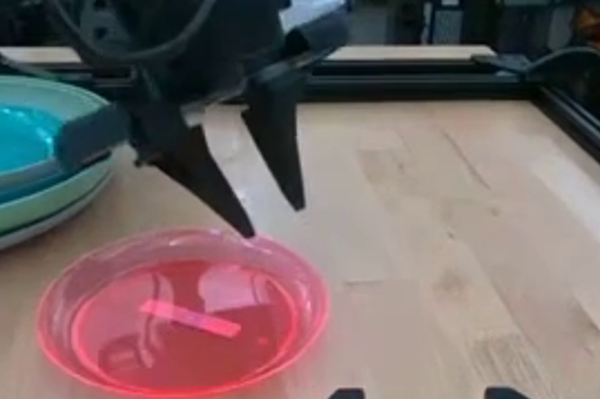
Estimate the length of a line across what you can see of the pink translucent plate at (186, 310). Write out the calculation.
Physical span ≈ 16.2 cm
Opposite edges: (39, 313), (326, 313)
Apparent span = 326 - 39 = 287 px
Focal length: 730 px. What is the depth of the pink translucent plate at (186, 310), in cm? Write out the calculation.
Distance = focal length × physical span / apparent span = 730 × 16.2 / 287 = 41.2 cm
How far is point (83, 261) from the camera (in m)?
0.45
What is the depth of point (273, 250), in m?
0.47
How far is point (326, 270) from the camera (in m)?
0.46
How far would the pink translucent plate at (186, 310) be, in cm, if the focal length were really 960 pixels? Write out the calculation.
Distance = focal length × physical span / apparent span = 960 × 16.2 / 287 = 54.2 cm
